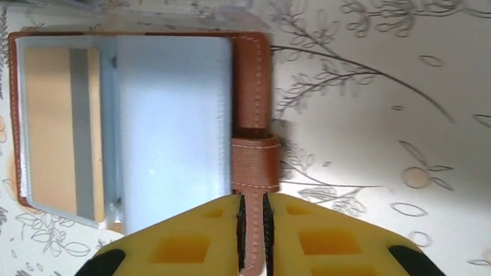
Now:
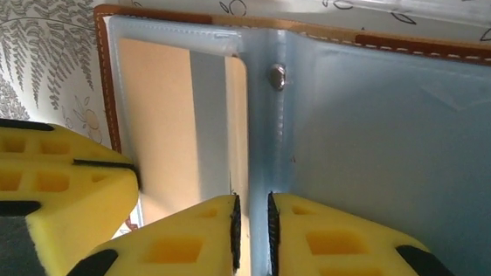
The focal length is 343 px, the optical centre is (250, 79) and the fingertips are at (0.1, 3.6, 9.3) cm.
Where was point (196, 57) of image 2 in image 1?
[72, 53]
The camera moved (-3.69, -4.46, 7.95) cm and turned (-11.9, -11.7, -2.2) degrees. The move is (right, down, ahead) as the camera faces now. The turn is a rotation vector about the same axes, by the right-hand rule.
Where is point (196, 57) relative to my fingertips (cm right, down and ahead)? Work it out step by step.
In image 1: (72, 53)
Lens distortion: small
With the camera's turn undone = (72, 53) rotated by (11.9, 11.7, 2.2) degrees = (151, -21)
Shift in y = -21 − 57 = -78 px
Pixels from centre = -21 − 79 = -100 px
Depth = (focal length × move down − pixels from centre × move ahead) ÷ shift = (343 × (-4.46) − (-100) × 7.95) ÷ (-78) = (-1529.78 − (-795)) ÷ (-78) = -734.78 ÷ (-78) = 9.4 cm
Right of the camera = (x − centre x) × depth ÷ focal length = (196 − 250) × 9.4 ÷ 343 = -1.5 cm
Down from the camera = (y − centre y) × depth ÷ focal length = (57 − 79) × 9.4 ÷ 343 = -0.6 cm
Offset = (right, down, depth) − fingertips = (-1.5, -0.6, 9.4) − (0.1, 3.6, 9.3) = (-1.6, -4.2, 0.1) cm
If I closed now, would that point be between the fingertips? no
